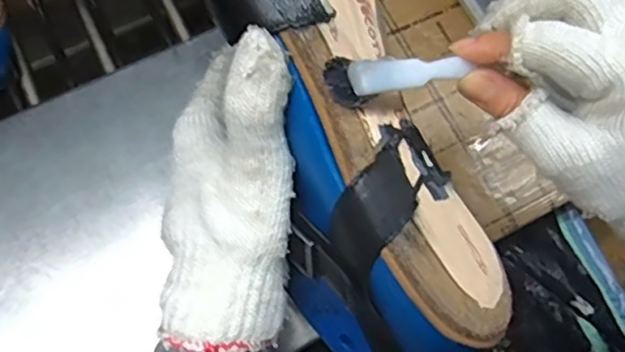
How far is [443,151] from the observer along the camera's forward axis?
0.438 m

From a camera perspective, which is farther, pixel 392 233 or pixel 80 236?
pixel 80 236

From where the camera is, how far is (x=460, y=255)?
263mm

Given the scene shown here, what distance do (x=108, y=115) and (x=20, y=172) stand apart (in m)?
0.069

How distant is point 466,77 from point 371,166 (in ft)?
0.209

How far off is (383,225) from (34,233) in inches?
11.17

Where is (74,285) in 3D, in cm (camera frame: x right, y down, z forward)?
(-15.4, 6.9, 42.2)

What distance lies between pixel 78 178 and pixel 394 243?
27.5 centimetres

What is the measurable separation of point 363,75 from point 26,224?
0.301m

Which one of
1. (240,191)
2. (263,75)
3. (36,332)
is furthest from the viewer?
(36,332)

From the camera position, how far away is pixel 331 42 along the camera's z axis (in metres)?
0.249

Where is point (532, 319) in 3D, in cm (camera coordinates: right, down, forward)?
(16.7, 10.7, 47.7)

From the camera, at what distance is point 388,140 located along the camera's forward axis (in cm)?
26.0

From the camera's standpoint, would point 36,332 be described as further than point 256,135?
Yes

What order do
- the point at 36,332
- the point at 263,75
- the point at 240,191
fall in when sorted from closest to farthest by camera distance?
the point at 263,75 < the point at 240,191 < the point at 36,332

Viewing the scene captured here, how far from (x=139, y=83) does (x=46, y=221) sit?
114mm

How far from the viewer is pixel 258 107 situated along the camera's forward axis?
0.242 m

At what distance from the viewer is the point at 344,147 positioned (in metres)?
0.248

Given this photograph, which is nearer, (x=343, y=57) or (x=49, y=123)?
(x=343, y=57)

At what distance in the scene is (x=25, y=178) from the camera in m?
0.441

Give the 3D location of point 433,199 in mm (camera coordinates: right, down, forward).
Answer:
(52, 9, 268)

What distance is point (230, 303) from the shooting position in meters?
0.272

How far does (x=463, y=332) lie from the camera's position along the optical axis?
251 mm
